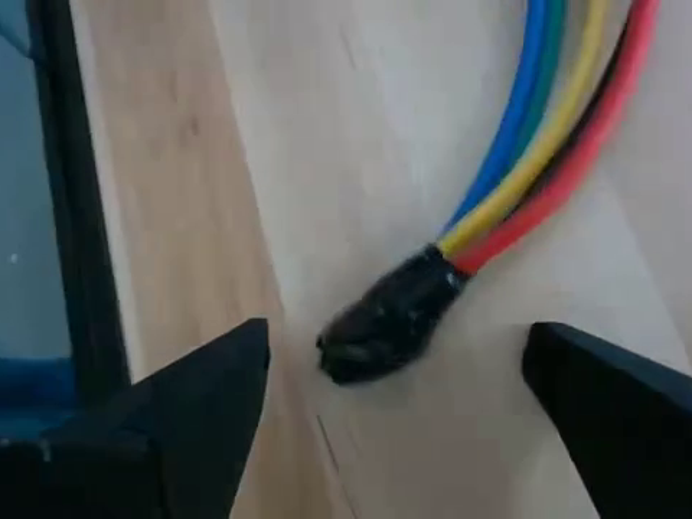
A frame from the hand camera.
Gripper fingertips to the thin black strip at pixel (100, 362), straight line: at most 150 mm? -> yes
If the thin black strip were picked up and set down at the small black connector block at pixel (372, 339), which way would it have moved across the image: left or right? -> right
